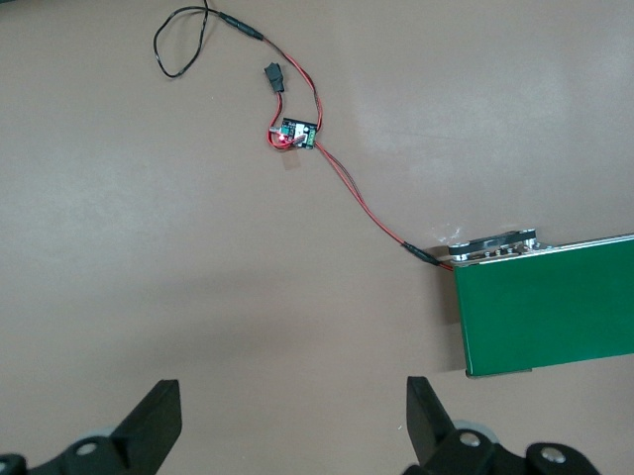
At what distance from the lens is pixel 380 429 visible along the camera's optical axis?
58.7 cm

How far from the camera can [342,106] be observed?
53.5 cm

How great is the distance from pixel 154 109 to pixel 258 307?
1.065 feet

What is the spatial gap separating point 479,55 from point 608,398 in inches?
20.87

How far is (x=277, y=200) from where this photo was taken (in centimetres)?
55.5

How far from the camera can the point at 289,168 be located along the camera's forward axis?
21.61 inches

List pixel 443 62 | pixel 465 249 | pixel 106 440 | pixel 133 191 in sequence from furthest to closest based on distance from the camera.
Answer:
pixel 133 191 > pixel 443 62 > pixel 465 249 > pixel 106 440

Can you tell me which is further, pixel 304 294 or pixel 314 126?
pixel 304 294

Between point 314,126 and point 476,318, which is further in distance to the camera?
point 314,126

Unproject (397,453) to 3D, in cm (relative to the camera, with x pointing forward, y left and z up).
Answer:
(59.0, -12.0, -32.8)

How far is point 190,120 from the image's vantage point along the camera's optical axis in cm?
54.8

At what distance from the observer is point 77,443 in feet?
0.34

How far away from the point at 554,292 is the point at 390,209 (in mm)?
234

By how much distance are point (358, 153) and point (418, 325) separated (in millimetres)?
264

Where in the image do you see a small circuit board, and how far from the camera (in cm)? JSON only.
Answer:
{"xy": [297, 133], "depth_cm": 53.2}

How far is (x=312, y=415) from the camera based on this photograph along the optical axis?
1.936 feet

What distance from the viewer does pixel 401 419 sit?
0.58 meters

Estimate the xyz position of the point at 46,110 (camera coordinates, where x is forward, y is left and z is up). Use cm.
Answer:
(55.7, 40.1, 19.3)
